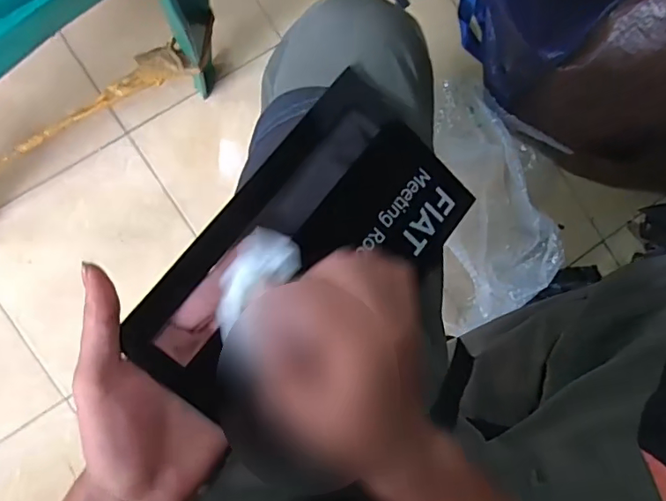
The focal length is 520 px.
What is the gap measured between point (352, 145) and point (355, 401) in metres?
0.168

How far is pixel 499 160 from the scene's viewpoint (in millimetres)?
872

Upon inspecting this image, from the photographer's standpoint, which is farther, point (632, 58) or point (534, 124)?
point (534, 124)

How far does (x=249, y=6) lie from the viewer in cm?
86.5

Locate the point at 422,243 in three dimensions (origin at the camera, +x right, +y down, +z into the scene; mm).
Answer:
(61, -5, 358)

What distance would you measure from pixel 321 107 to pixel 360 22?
0.069 meters

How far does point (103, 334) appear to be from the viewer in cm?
27.3

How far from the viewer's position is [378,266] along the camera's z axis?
29.2cm

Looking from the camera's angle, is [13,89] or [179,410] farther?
[13,89]

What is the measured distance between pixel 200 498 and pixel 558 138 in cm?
77.0

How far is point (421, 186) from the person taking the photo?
359 mm

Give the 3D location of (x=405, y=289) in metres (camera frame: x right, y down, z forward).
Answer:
(0.042, 0.023, 0.305)

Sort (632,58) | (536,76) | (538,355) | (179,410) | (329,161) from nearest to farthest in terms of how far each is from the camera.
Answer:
(179,410) < (329,161) < (538,355) < (632,58) < (536,76)

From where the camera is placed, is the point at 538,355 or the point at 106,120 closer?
the point at 538,355

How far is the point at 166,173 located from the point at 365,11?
56.3 cm

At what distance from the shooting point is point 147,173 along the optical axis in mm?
831

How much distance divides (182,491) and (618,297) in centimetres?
38.0

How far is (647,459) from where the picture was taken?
14.38 inches

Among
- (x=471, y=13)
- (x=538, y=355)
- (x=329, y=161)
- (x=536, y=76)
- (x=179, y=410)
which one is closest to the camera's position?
(x=179, y=410)

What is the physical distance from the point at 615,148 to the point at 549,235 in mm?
193

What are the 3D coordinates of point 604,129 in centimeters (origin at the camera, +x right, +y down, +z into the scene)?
(43.0, -19.2, 82.8)

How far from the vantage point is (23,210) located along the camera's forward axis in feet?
2.596

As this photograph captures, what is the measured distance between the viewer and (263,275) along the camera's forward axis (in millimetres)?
312
